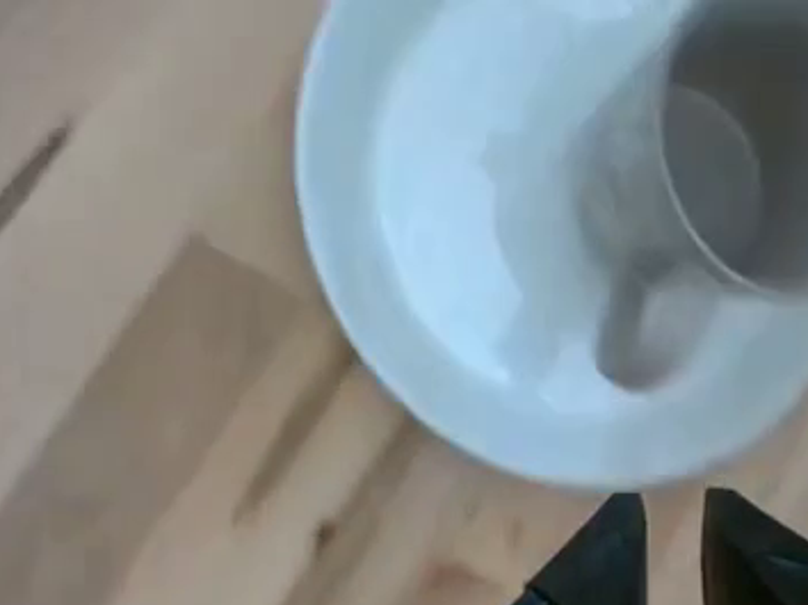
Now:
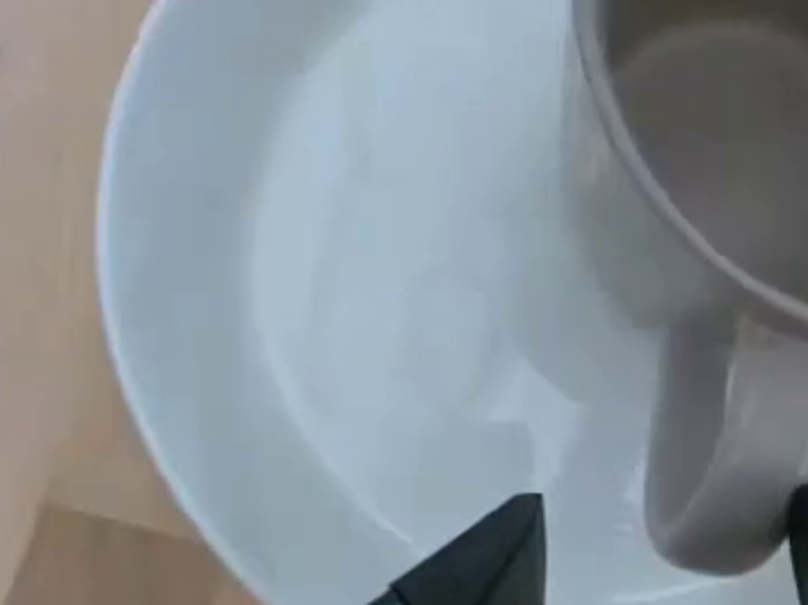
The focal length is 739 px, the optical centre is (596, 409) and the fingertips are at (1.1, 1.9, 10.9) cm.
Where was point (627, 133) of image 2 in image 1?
[661, 138]
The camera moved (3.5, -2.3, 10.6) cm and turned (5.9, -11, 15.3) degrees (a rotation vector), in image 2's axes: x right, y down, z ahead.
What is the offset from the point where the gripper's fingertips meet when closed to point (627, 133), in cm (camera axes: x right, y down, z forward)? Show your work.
Same point in image 1: (661, 138)
Lens distortion: small
With the camera's turn undone = (661, 138) rotated by (-5.9, 11, -15.3) degrees = (737, 189)
Shift in x = 737 - 627 = 110 px
Pixels from centre = 737 - 596 = 141 px
Depth = (focal length * move right - pixels from centre * move ahead) / shift = (739 * 3.5 - 141 * 10.6) / 110 = (2586.5 - 1494.6) / 110 = 1091.9 / 110 = 9.9 cm
Right of the camera = (x - centre x) * depth / focal length = (627 - 596) * 9.9 / 739 = 0.4 cm
Down from the camera = (y - centre y) * depth / focal length = (133 - 409) * 9.9 / 739 = -3.7 cm
Offset = (right, down, depth) - fingertips = (0.4, -3.7, 9.9) - (1.1, 1.9, 10.9) = (-0.7, -5.6, -1.0) cm
Is that point where the fingertips would close? no
